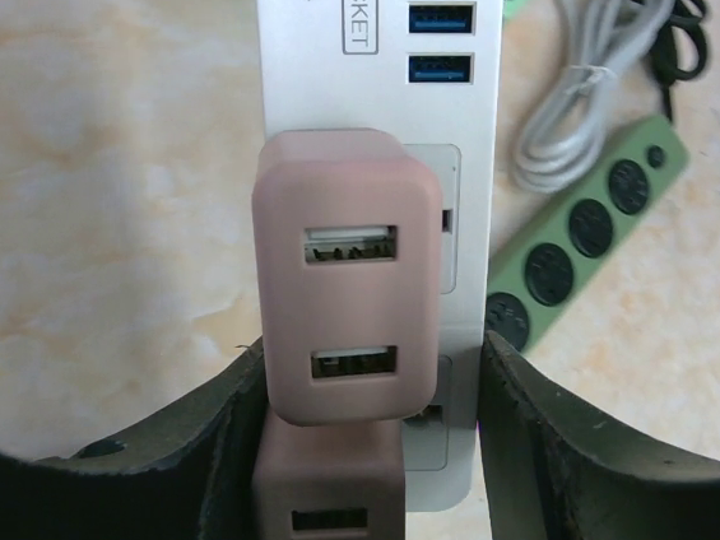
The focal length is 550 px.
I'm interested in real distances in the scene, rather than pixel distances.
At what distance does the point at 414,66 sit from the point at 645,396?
336mm

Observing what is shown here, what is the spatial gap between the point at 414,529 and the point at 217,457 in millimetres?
243

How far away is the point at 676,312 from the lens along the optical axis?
38.3 centimetres

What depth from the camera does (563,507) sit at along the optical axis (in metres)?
0.07

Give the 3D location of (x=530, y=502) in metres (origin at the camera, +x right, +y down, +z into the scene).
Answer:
(0.029, 0.039, 0.091)

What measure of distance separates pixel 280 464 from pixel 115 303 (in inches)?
7.56

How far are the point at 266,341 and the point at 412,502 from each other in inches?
3.25

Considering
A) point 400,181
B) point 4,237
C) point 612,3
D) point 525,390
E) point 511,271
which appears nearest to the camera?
point 400,181

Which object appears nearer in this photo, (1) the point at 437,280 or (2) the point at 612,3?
(1) the point at 437,280

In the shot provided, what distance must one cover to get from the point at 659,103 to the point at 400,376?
16.23 inches

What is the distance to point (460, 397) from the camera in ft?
0.45

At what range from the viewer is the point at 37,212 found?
24.8 cm

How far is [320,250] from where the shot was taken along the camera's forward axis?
79mm

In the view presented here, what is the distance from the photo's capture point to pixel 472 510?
1.004 ft

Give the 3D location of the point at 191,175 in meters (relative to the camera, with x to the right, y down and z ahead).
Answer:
(-0.082, -0.047, 0.274)

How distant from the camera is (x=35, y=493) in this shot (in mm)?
45

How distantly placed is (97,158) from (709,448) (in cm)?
42.9

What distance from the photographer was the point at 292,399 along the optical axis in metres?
0.09

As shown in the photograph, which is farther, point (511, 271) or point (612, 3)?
point (612, 3)

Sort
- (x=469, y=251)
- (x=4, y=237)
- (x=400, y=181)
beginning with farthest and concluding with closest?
(x=4, y=237)
(x=469, y=251)
(x=400, y=181)

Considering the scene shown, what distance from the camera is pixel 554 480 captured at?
0.258 ft

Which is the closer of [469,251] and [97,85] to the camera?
[469,251]

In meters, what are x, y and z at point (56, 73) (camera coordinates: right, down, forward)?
(-0.140, -0.091, 0.258)
